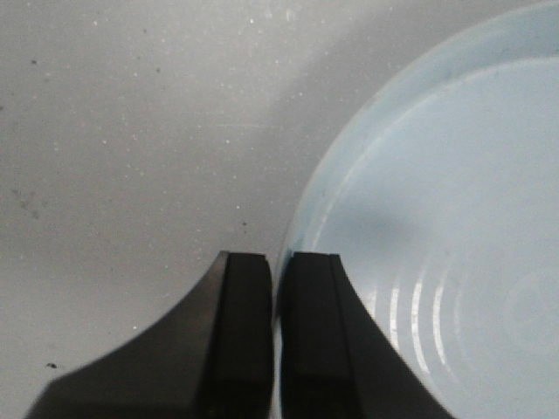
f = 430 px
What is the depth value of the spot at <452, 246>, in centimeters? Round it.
13
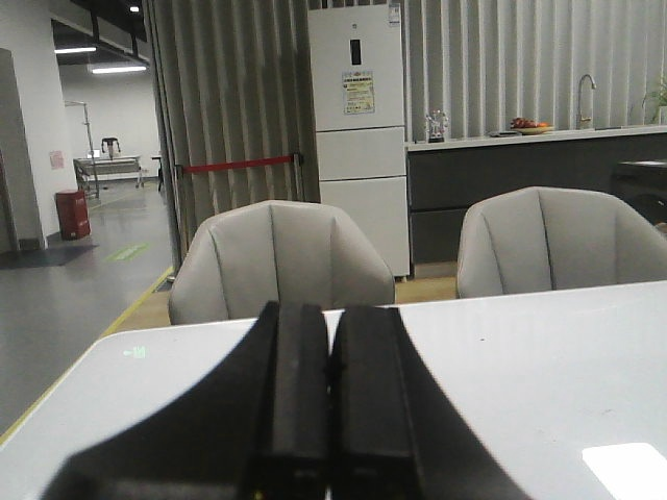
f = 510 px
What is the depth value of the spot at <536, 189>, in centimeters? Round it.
122
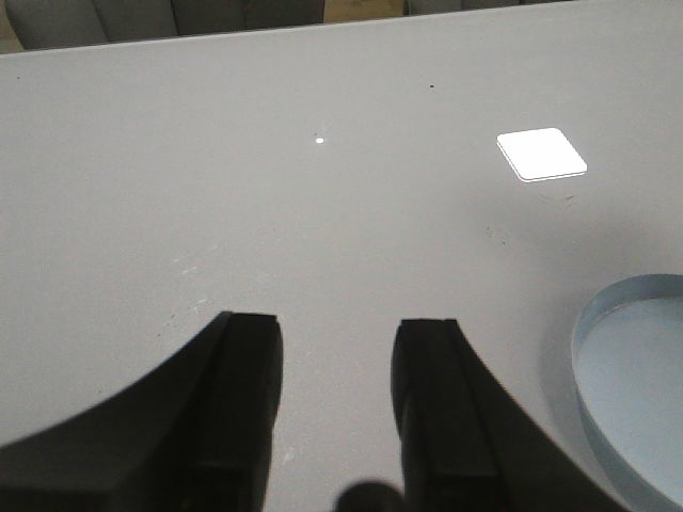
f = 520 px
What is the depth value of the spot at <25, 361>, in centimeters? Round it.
38
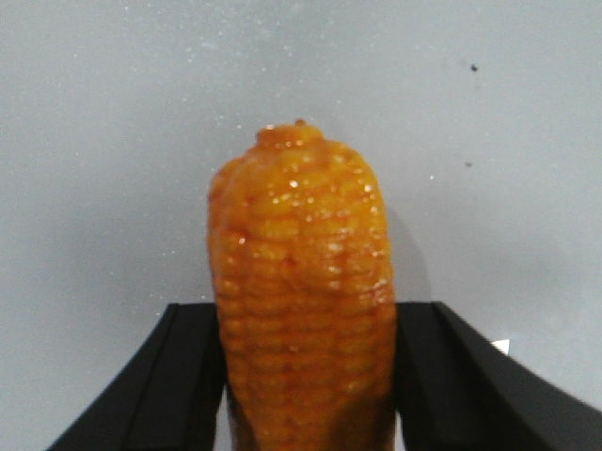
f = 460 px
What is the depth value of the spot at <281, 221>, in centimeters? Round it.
9
